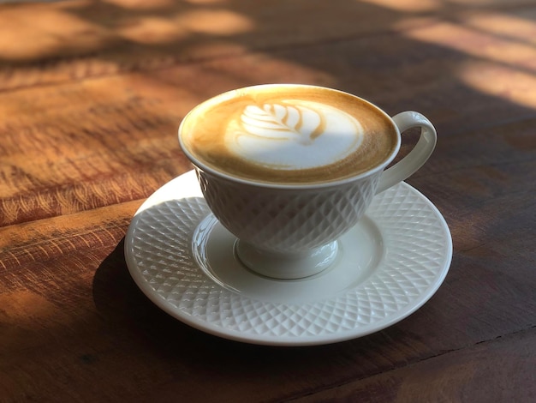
Operator: what length is the white saucer at [294, 305]
Answer in a sentence.
Robot: I'd guess 148 millimeters.
Operator: Before I go further, how long is the pedestal foot of cup at [287, 261]? Tell me briefly.
Robot: Approximately 44 millimeters.
Operator: I need the length of the coffee cup rim at [276, 184]. Answer in a sentence.
Robot: It's about 96 millimeters long.
Operator: Looking at the picture, what's the actual width of the white ceramic cup at [305, 207]? Tell me briefly.
Robot: Looks like 98 millimeters.
